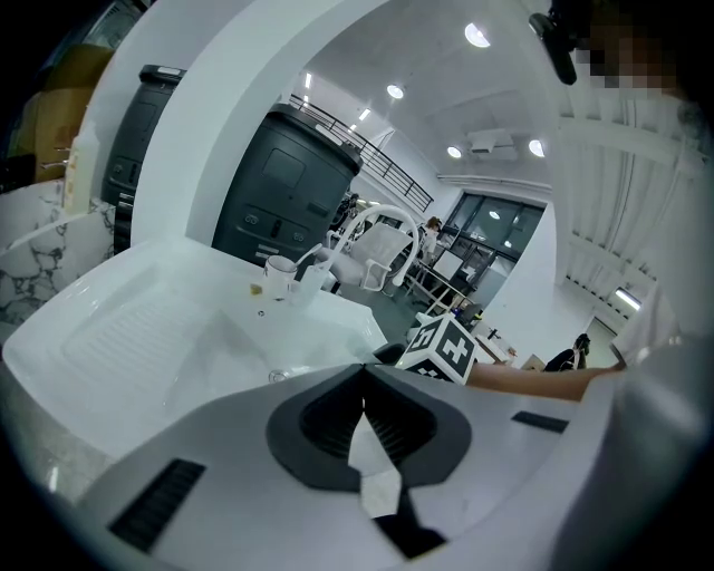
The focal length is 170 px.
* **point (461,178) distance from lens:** 498.6 cm
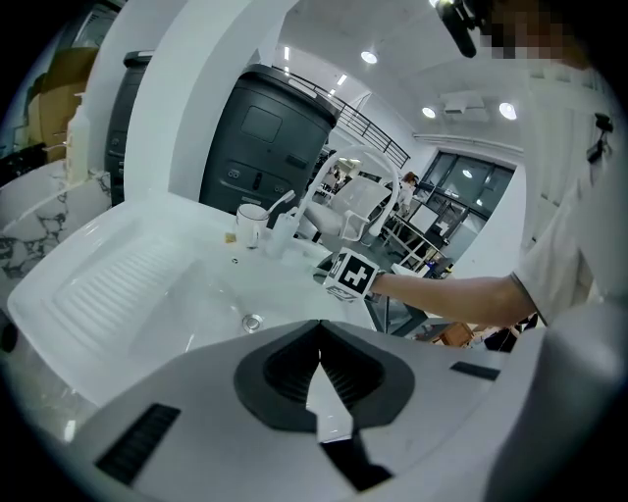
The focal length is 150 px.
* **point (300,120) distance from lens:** 54.1 cm
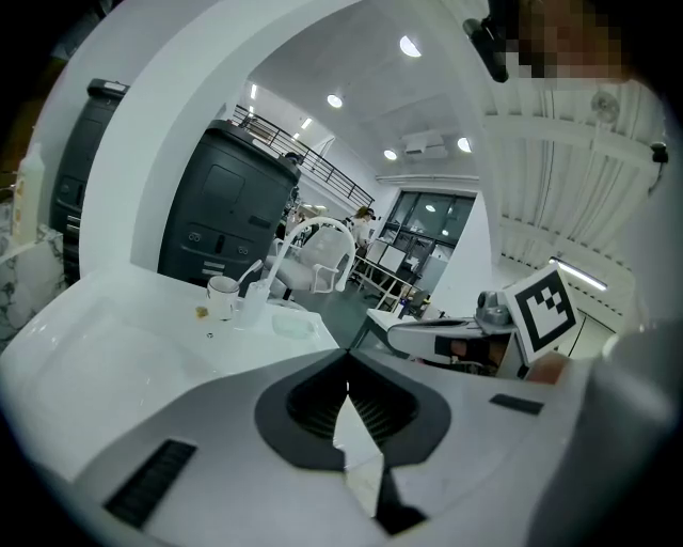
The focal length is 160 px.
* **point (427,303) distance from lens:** 423.3 cm
